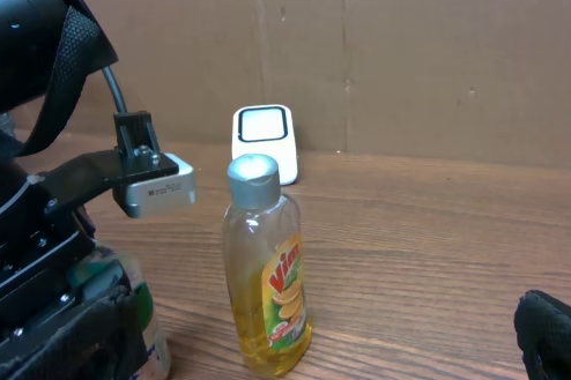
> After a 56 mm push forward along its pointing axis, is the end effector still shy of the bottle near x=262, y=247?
yes
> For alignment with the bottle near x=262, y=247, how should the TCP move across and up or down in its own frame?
left: 0.047 m, down: 0.070 m
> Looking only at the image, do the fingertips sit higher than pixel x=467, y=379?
yes
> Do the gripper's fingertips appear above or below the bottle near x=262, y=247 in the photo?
below
